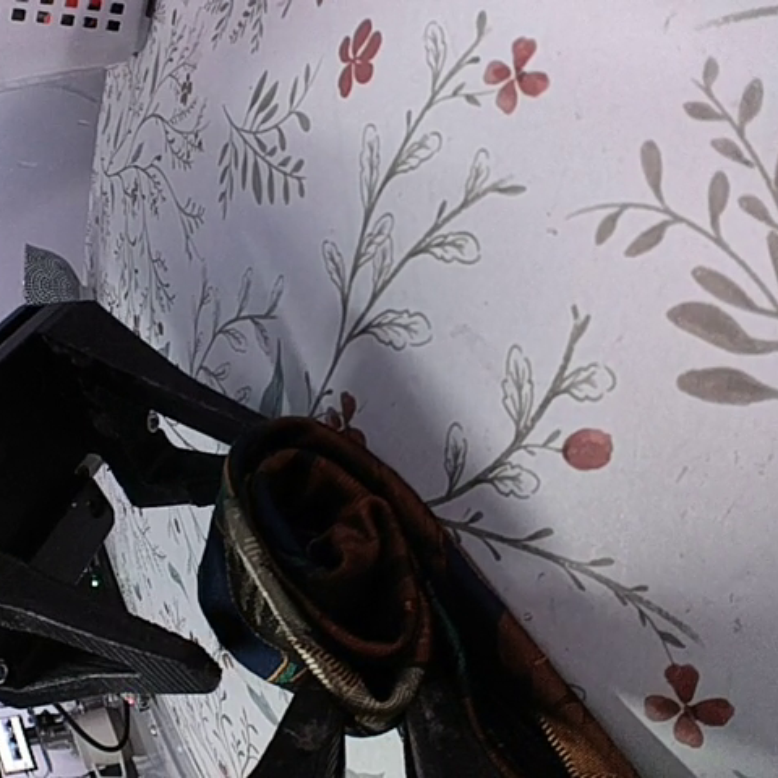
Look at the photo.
Query: Calculate the end-effector-frame translation, excluding approach, that aligns the gripper with the basket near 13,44.
Result: 18.1 cm left, 15.7 cm up
Query: what's the in-plane offset to the patterned cloth near 337,587 from the tool tip's line
Result: 0.6 cm left, 2.5 cm up
Query: Along the line the hand is pointing, how far ahead of the fingertips does the basket lie?
Result: Approximately 19.8 cm
